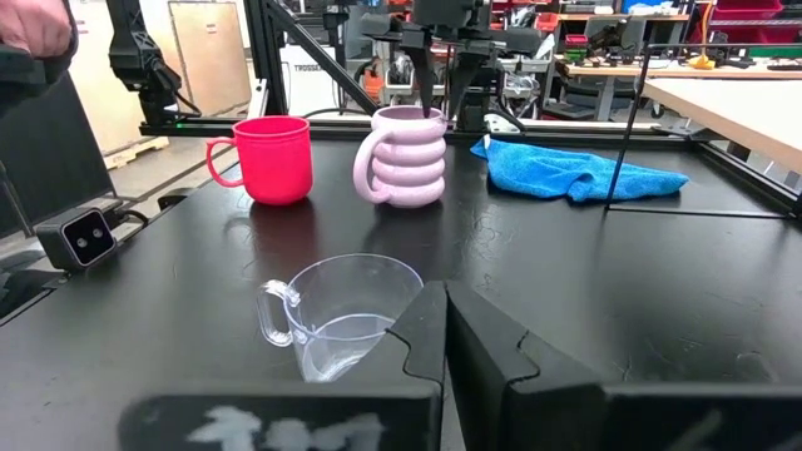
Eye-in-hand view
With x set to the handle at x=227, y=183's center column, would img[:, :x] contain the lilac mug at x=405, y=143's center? No.
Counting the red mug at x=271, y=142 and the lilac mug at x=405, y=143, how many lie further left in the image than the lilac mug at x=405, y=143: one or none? One.
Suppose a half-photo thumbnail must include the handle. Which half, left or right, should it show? Left.
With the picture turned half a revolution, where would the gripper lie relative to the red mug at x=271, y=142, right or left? Left.
